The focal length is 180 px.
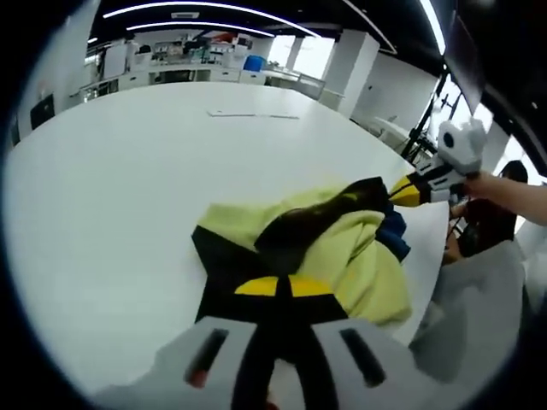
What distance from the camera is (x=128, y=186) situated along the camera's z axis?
0.180 metres

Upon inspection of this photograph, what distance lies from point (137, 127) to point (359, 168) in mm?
540

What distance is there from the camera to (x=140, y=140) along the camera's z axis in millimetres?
259

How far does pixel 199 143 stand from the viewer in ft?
0.973

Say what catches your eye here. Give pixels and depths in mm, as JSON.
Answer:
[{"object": "garment", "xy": [333, 248], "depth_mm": 155}, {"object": "table", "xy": [128, 188], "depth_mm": 178}, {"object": "white counter", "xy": [128, 213], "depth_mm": 154}]

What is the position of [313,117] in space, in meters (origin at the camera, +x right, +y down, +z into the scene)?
(0.124, -0.321, 0.634)

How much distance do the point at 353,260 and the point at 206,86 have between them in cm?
90.9

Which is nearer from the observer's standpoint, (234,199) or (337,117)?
(234,199)

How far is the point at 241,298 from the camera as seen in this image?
0.084 m

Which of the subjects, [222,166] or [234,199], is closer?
[234,199]

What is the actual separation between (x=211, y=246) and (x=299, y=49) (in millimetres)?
7194

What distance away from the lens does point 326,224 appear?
0.173m

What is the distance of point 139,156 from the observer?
227 mm

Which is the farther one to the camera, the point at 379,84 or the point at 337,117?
the point at 379,84

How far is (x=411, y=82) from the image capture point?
9.741 ft

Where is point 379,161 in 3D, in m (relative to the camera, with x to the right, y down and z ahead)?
(0.312, -0.127, 0.504)

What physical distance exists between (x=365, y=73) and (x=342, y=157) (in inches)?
185.32

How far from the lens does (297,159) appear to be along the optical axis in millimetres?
341
